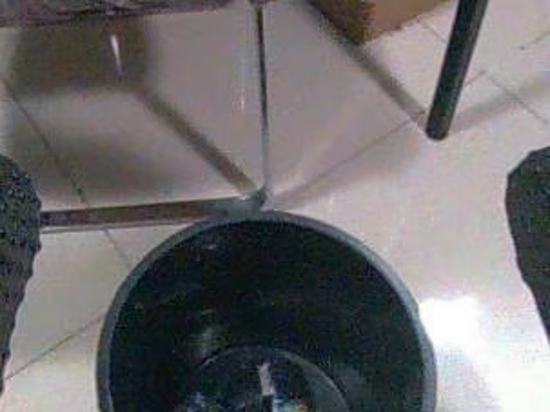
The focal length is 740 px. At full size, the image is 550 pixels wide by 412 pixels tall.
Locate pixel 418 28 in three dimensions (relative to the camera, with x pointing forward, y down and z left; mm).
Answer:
(1045, -252, -203)

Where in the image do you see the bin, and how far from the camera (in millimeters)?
(149, 293), 610 millimeters

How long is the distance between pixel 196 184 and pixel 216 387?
263mm

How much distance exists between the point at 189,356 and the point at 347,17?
523 mm

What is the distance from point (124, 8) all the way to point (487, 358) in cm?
52.8

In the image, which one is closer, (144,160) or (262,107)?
(262,107)

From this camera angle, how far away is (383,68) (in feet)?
3.32

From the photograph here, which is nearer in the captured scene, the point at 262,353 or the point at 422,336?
the point at 422,336

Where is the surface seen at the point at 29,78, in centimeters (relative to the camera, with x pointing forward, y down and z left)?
(98.7, -17.5, 33.9)

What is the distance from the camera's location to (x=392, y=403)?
646mm

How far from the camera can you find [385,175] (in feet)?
3.06

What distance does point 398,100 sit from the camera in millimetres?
986

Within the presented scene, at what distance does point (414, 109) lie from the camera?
98.0 cm

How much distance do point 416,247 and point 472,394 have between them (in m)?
0.17

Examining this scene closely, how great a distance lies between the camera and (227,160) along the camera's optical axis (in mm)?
937

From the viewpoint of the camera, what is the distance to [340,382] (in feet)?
2.53

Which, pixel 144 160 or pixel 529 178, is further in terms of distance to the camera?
pixel 144 160

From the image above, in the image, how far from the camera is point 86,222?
88.7cm
